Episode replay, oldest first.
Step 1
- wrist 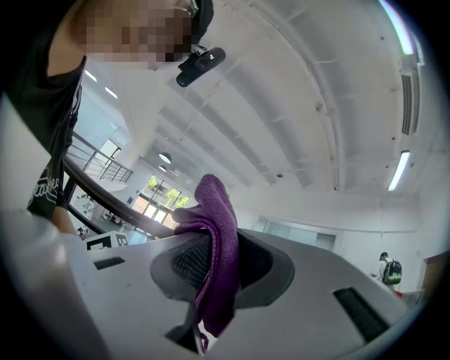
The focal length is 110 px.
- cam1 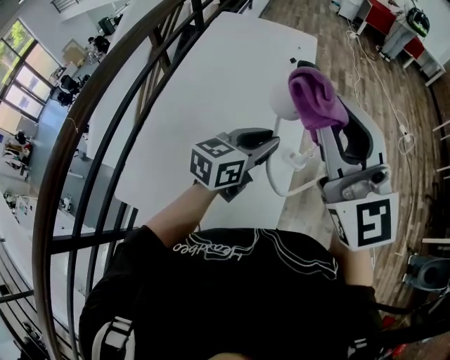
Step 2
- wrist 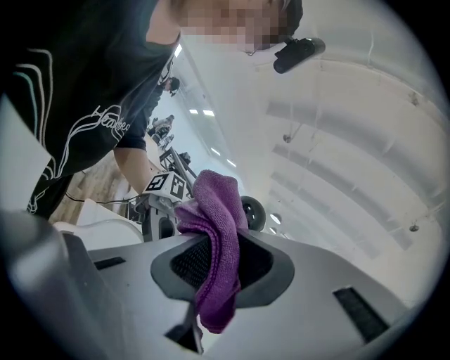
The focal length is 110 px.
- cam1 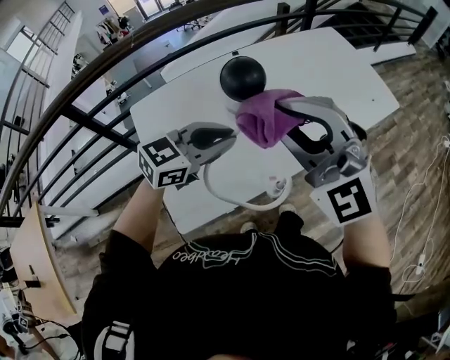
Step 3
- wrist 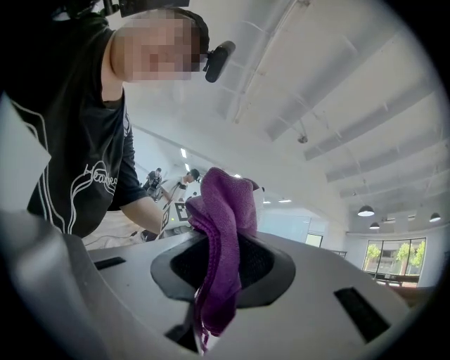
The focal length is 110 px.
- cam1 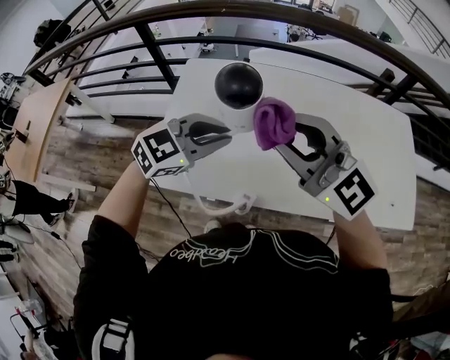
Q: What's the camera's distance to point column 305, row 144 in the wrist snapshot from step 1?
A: Roughly 2.39 m from the viewpoint.
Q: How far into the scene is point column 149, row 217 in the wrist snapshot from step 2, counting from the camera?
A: Point column 149, row 217 in the wrist snapshot from step 2 sits about 0.19 m away.
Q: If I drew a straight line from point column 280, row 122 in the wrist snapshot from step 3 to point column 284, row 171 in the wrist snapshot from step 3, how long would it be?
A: Just about 1.48 m.
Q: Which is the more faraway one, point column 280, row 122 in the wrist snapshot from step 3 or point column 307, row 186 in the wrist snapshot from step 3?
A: Point column 307, row 186 in the wrist snapshot from step 3 is further away.
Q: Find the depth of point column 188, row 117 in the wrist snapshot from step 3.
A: 2.78 m or so.
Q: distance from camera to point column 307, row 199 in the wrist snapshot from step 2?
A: Approximately 3.60 m.
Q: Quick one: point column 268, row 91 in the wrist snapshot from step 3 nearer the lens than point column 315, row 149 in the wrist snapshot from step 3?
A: yes
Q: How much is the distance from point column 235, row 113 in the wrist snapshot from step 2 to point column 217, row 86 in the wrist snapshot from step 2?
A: About 0.82 m.
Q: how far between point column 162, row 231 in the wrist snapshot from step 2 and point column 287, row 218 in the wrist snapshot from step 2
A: About 6.81 m.
